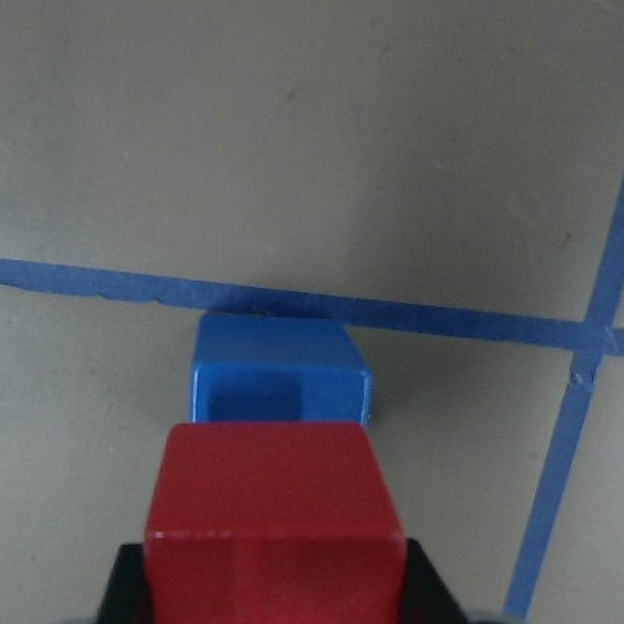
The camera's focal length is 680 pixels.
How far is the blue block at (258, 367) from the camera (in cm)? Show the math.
Real span ≈ 4.8 cm
Opposite edges: (192, 366), (370, 371)
Apparent span = √((370 − 192)² + (371 − 366)²) = 178 px
Distance from the camera = focal length × real span ÷ apparent span = 680 × 4.8 ÷ 178 = 18.3 cm
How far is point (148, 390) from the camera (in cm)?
23.9
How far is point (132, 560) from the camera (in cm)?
14.5
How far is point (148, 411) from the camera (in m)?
0.241
